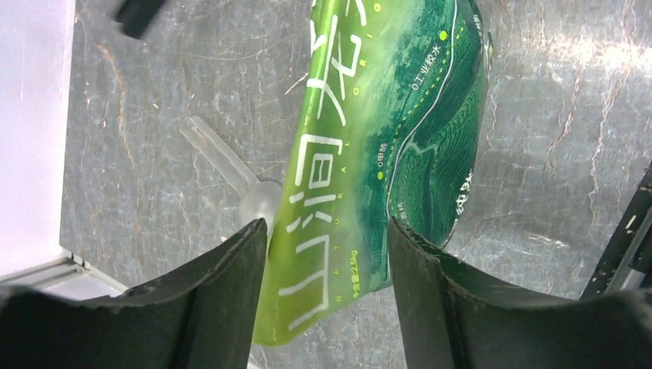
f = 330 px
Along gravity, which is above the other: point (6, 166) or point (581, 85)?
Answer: Point (6, 166)
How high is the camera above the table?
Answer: 33.6 centimeters
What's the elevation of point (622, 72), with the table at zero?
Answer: 0.0 centimeters
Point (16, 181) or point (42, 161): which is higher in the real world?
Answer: Point (16, 181)
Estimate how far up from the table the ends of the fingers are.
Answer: 20.1 centimeters
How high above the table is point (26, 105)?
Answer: 4.3 centimeters
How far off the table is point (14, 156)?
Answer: 5.6 centimeters
